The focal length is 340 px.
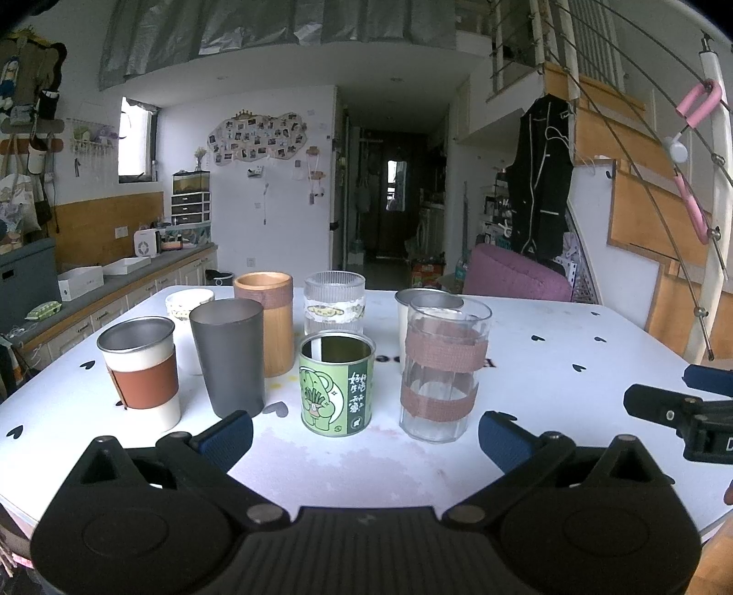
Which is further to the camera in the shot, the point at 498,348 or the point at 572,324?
the point at 572,324

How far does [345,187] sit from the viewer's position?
3.474 meters

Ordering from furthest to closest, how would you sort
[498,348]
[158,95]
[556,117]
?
[158,95]
[556,117]
[498,348]

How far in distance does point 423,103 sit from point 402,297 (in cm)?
315.8

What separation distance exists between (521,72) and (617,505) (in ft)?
6.194

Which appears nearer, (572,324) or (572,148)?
(572,324)

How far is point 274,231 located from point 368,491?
9.411 ft

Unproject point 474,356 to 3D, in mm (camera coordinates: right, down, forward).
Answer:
(92, 19, 279)

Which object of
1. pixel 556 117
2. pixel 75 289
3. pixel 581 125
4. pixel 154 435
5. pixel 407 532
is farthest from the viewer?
pixel 75 289

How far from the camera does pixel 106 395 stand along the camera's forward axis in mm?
327

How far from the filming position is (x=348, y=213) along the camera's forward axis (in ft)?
12.509

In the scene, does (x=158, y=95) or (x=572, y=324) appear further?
(x=158, y=95)

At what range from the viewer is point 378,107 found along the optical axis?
2.930m

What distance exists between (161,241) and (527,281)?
2.632 meters

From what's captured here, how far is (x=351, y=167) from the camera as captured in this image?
3.826m

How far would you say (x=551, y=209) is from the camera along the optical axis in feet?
3.347

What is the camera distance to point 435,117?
314.7 cm

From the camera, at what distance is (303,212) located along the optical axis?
108.23 inches

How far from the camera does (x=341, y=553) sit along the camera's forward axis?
4.8 cm

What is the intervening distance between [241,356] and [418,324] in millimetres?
160

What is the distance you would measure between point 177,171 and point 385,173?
8.656ft

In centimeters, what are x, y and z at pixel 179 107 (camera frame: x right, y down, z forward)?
(-173.6, -210.9, 230.9)

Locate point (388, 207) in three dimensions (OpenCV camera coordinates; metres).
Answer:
(0.297, -1.689, 4.342)
